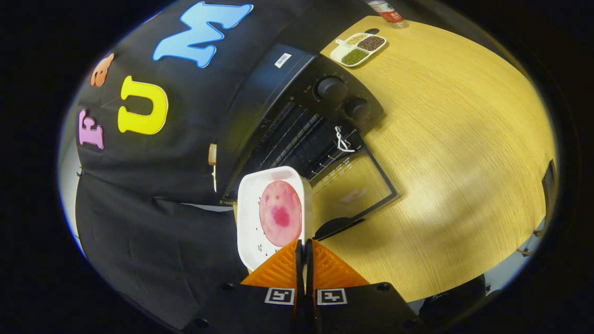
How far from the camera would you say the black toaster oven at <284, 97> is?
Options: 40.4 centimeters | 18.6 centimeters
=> 18.6 centimeters
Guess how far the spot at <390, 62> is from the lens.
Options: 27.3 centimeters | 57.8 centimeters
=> 27.3 centimeters
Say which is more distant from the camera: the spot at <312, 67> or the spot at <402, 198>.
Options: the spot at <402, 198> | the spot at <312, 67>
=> the spot at <402, 198>
